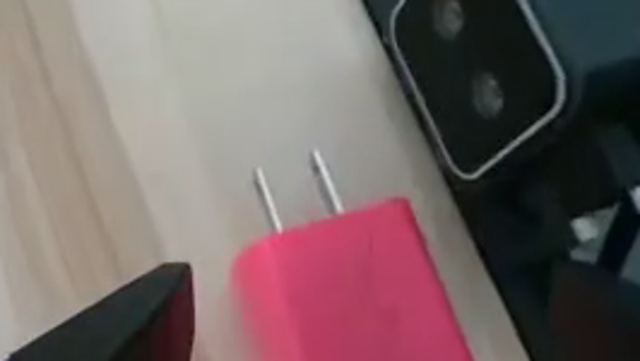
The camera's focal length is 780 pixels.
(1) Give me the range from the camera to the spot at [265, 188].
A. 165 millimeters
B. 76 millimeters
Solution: A. 165 millimeters
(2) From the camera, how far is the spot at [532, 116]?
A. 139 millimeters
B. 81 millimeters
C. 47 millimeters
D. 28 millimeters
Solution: A. 139 millimeters
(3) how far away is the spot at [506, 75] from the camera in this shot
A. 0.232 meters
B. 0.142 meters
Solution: B. 0.142 meters
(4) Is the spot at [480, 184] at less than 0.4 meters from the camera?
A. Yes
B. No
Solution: A. Yes
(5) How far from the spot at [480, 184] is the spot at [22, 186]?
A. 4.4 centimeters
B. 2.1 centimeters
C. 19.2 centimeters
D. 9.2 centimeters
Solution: D. 9.2 centimeters
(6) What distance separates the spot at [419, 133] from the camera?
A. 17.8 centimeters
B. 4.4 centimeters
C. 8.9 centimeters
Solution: A. 17.8 centimeters
